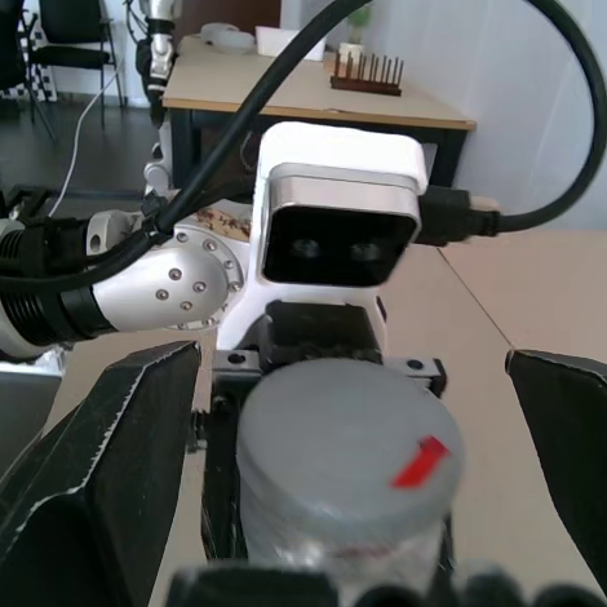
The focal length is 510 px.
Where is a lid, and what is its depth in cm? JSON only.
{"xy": [342, 446], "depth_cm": 9.2}
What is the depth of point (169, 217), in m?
0.15
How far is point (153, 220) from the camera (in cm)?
16.0
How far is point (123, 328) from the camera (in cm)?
24.3
